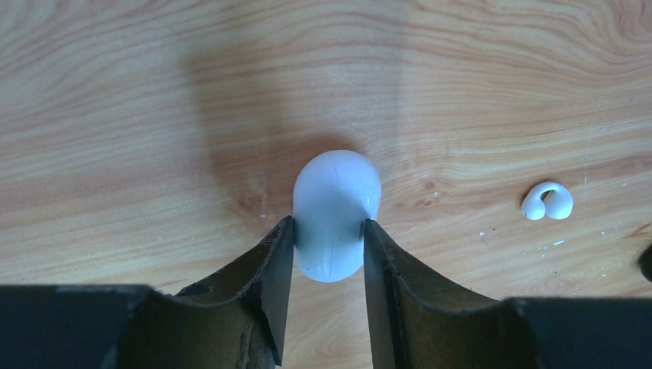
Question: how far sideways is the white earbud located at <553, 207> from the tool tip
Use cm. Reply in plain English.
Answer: From here, 13.2cm to the right.

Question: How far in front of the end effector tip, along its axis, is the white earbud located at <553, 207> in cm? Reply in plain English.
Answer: 3.4cm more.

